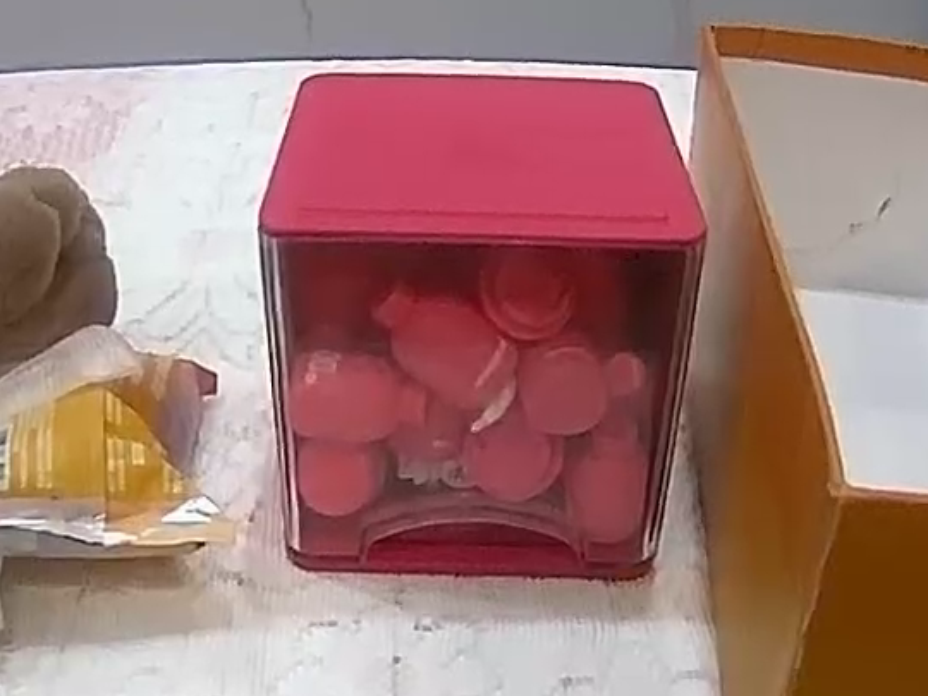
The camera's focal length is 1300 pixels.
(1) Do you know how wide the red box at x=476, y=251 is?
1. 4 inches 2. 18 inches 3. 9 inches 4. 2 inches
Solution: 1
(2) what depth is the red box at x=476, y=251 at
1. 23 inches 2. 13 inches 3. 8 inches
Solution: 2
